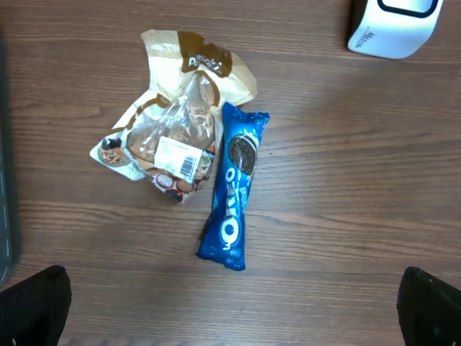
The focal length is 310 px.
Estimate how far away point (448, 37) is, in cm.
43.8
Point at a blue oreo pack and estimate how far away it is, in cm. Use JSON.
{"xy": [233, 187], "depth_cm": 36.3}
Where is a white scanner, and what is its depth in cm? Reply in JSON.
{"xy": [394, 24], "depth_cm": 36.9}
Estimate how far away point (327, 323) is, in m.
0.40
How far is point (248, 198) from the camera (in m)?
0.40
